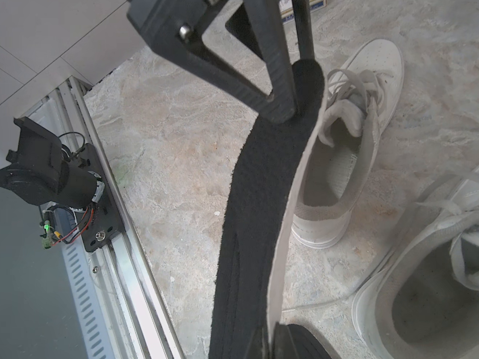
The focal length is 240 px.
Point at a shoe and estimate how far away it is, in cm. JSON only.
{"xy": [350, 117], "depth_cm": 24.8}
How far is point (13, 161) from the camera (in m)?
0.31
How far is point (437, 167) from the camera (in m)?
0.32
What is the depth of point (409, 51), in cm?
37.7
